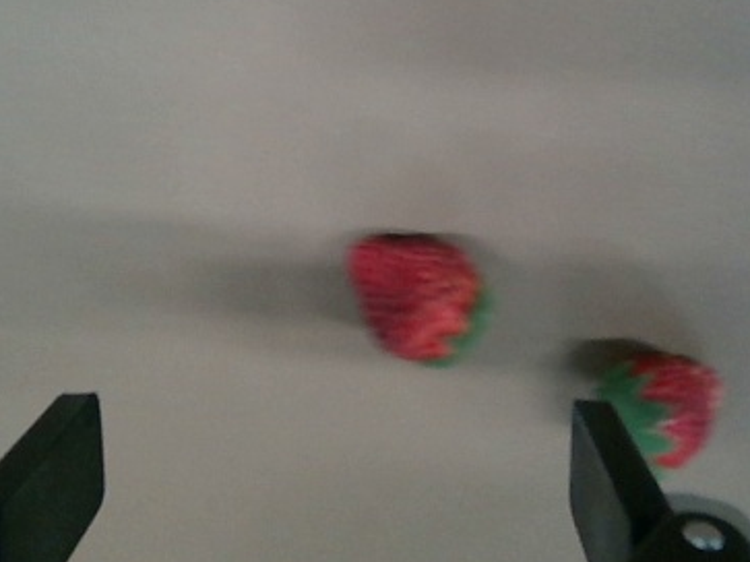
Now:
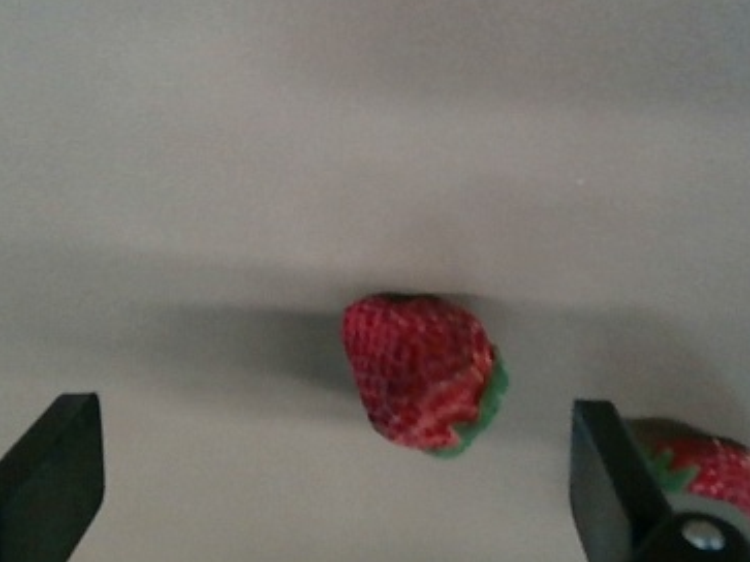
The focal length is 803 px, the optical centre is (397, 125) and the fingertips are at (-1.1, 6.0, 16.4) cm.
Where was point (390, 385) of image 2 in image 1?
[389, 307]
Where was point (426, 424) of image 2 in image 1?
[419, 339]
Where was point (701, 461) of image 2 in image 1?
[654, 370]
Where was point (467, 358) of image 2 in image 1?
[458, 286]
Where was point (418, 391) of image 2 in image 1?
[413, 313]
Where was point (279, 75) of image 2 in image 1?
[291, 49]
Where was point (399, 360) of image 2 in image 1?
[397, 287]
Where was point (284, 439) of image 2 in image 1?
[295, 359]
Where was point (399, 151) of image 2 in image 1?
[396, 113]
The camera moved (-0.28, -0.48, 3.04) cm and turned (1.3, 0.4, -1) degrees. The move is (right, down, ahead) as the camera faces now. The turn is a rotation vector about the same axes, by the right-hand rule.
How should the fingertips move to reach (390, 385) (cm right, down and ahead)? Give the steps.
In image 1: (389, 307)
Lens distortion: small
With the camera's turn undone = (389, 307) rotated by (-1.3, -0.4, 1) degrees = (380, 326)
Parallax in y = 326 - 385 = -59 px
Pixels from centre = 326 - 125 = 201 px
Depth = (focal length * move down - pixels from centre * move ahead) / parallax = (803 * (-0.48) - 201 * 3.04) / (-59) = (-385.44 - 611.04) / (-59) = -996.48 / (-59) = 16.9 cm
Right of the camera = (x - centre x) * depth / focal length = (390 - 397) * 16.9 / 803 = -0.1 cm
Down from the camera = (y - centre y) * depth / focal length = (385 - 125) * 16.9 / 803 = 5.5 cm
From the fingertips = (right, down, depth) - fingertips = (-0.1, 5.5, 16.9) - (-1.1, 6.0, 16.4) = (1.0, -0.5, 0.5) cm
Between the fingers? maybe
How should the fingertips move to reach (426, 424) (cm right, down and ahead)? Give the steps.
In image 1: (419, 339)
Lens distortion: small
With the camera's turn undone = (419, 339) rotated by (-1.3, -0.4, 1) degrees = (410, 359)
Parallax in y = 359 - 424 = -65 px
Pixels from centre = 359 - 125 = 234 px
Depth = (focal length * move down - pixels from centre * move ahead) / parallax = (803 * (-0.48) - 234 * 3.04) / (-65) = (-385.44 - 711.36) / (-65) = -1096.8 / (-65) = 16.9 cm
Right of the camera = (x - centre x) * depth / focal length = (426 - 397) * 16.9 / 803 = 0.6 cm
Down from the camera = (y - centre y) * depth / focal length = (424 - 125) * 16.9 / 803 = 6.3 cm
From the fingertips = (right, down, depth) - fingertips = (0.6, 6.3, 16.9) - (-1.1, 6.0, 16.4) = (1.7, 0.3, 0.5) cm
Between the fingers? yes
